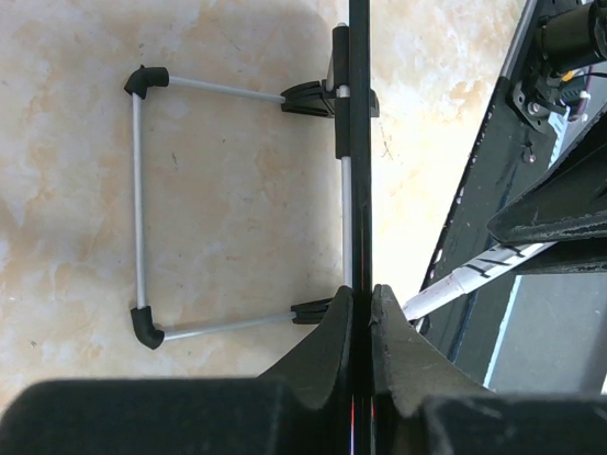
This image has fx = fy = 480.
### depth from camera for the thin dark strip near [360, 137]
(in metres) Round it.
0.13

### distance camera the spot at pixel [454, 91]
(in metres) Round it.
0.43

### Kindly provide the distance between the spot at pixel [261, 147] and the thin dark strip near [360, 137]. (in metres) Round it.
0.20

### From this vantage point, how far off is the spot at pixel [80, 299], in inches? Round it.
10

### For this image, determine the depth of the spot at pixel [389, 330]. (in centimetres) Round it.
10

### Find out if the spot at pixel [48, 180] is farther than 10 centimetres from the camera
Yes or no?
Yes

